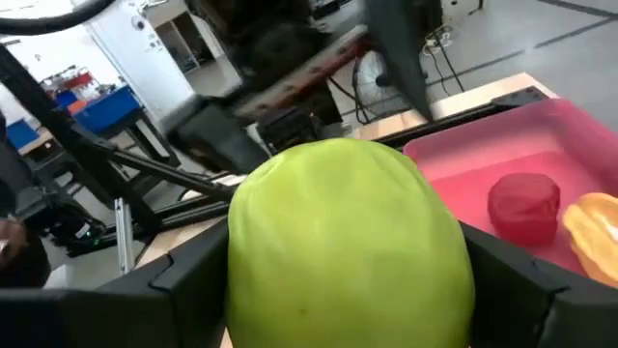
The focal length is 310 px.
Operator: In terms of depth, which comes first from the camera: point <435, 327> or point <524, 78>?
Robot: point <435, 327>
Operator: Which of the two, point <509, 99> or point <365, 149>, is further from the camera?
Robot: point <509, 99>
Operator: Along the optical axis, what's the offset from point <306, 262> to point <150, 72>, in mm?
Robot: 3736
Operator: Estimate the camera's range to point <154, 105>. Give it in mm.
Robot: 3843
Operator: Find the distance between point <509, 99> and point <154, 105>. Give it in mm.
Robot: 4096
Operator: How far is it from point <435, 327> over to point <150, 72>, in mm?
Robot: 4418
Operator: Straight-line distance, point <524, 78> to point <306, 262>, in mm?
Robot: 646
